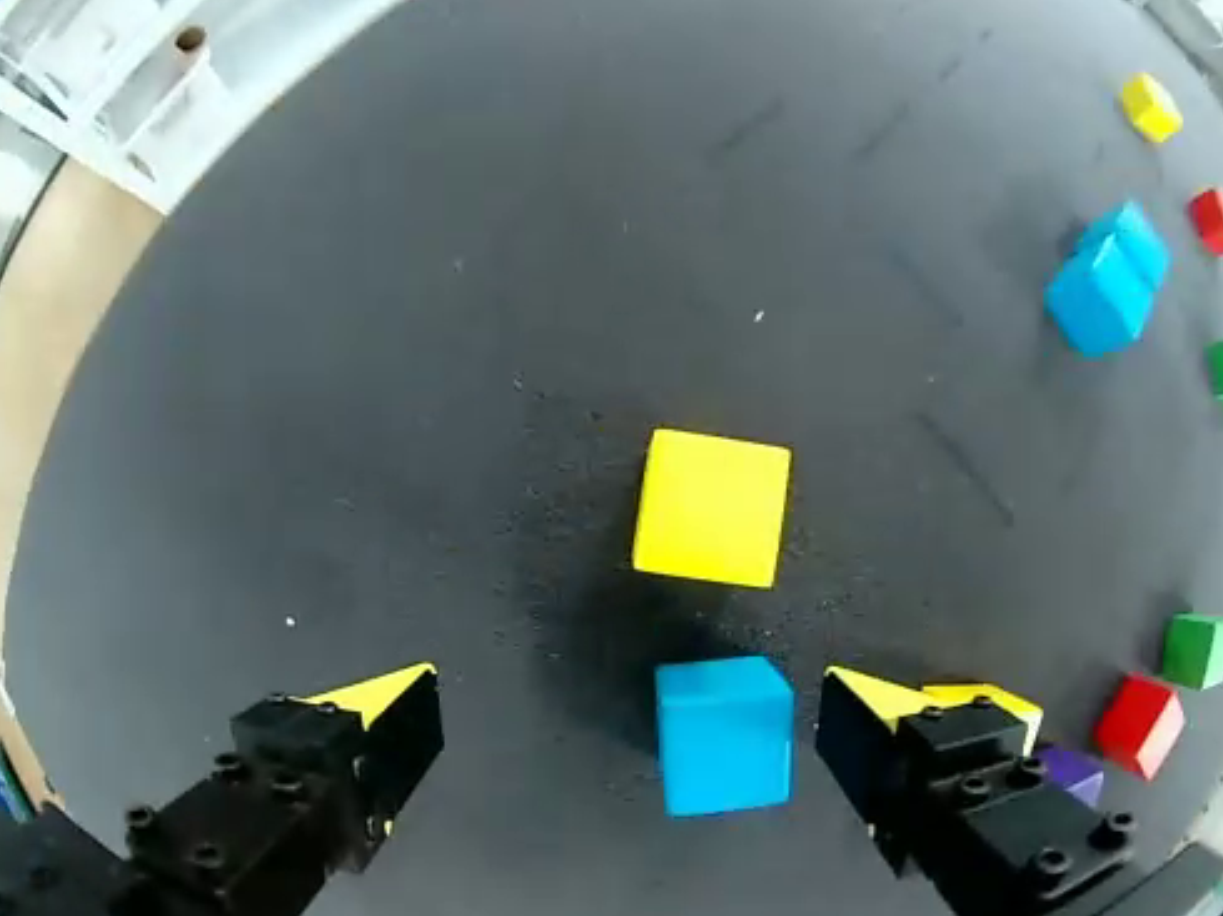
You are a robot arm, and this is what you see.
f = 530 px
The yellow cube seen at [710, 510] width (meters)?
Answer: about 0.031 m
